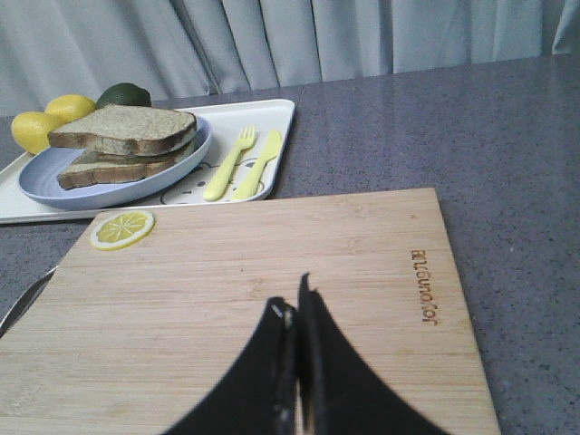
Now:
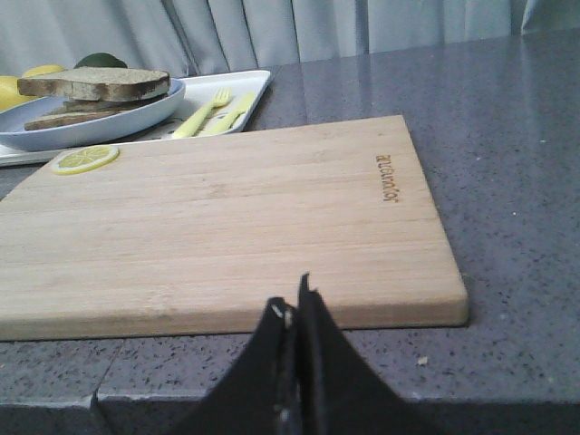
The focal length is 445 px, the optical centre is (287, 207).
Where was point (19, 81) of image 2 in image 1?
[50, 134]
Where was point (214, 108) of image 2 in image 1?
[241, 151]
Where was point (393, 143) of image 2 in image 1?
[427, 232]
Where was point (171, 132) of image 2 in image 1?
[201, 185]
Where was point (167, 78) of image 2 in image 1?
[194, 124]
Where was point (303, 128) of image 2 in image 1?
[334, 198]
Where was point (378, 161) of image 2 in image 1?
[413, 259]
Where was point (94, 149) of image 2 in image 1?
[130, 217]
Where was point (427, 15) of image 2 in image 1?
[454, 35]
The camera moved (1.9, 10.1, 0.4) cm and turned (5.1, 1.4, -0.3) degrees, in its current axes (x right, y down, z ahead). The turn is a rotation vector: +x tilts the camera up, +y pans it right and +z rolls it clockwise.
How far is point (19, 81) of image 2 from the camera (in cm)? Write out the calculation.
In image 1: (50, 134)
Lens distortion: small
Without the rotation = (50, 134) rotated by (-5.1, -1.4, 0.3) degrees = (39, 172)
Shift in y = 172 - 81 = 91 px
Pixels from centre = 172 - 207 = -35 px
Depth = (focal length * move down - pixels from centre * move ahead) / shift = (445 * 10.1 - (-35) * 0.4) / 91 = (4494.5 - (-14)) / 91 = 4508.5 / 91 = 49.5 cm
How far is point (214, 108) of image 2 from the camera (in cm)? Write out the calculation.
In image 1: (241, 151)
Lens distortion: small
Without the rotation = (241, 151) rotated by (-5.1, -1.4, 0.3) degrees = (231, 191)
Shift in y = 191 - 108 = 83 px
Pixels from centre = 191 - 207 = -16 px
Depth = (focal length * move down - pixels from centre * move ahead) / shift = (445 * 10.1 - (-16) * 0.4) / 83 = (4494.5 - (-6.4)) / 83 = 4500.9 / 83 = 54.2 cm
